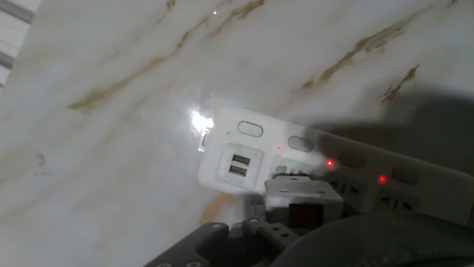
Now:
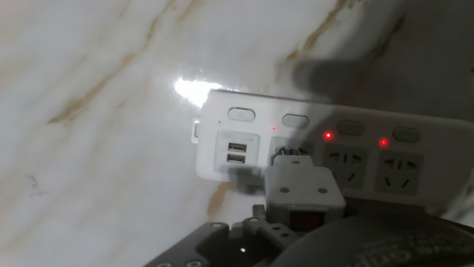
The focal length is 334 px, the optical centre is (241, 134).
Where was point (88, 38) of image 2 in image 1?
[123, 38]
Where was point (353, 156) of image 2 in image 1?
[351, 188]
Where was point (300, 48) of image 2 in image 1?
[315, 80]
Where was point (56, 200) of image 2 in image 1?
[58, 183]
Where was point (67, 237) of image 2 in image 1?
[60, 222]
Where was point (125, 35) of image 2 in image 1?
[157, 41]
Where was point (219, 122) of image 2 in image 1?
[228, 132]
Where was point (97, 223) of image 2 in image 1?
[91, 213]
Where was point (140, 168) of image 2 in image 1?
[144, 166]
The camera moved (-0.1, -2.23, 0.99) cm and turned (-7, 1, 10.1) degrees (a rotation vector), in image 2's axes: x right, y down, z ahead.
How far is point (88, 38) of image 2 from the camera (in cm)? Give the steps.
Match in image 1: (123, 38)
Lens distortion: small
With the camera's turn undone = (123, 38) rotated by (7, -1, -10.1) degrees = (92, 16)
Parallax in y = 16 − 38 = -22 px
Pixels from centre = 16 − 134 = -118 px
Depth = (focal length × move down − pixels from centre × move ahead) / parallax = (334 × (-2.23) − (-118) × 0.99) / (-22) = (-744.82 − (-116.82)) / (-22) = -628 / (-22) = 28.5 cm
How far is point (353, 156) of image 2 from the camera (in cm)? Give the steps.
Match in image 1: (351, 188)
Lens distortion: small
With the camera's turn undone = (351, 188) rotated by (7, -1, -10.1) degrees = (348, 128)
Parallax in y = 128 − 156 = -28 px
Pixels from centre = 128 − 134 = -6 px
Depth = (focal length × move down − pixels from centre × move ahead) / parallax = (334 × (-2.23) − (-6) × 0.99) / (-28) = (-744.82 − (-5.94)) / (-28) = -738.88 / (-28) = 26.4 cm
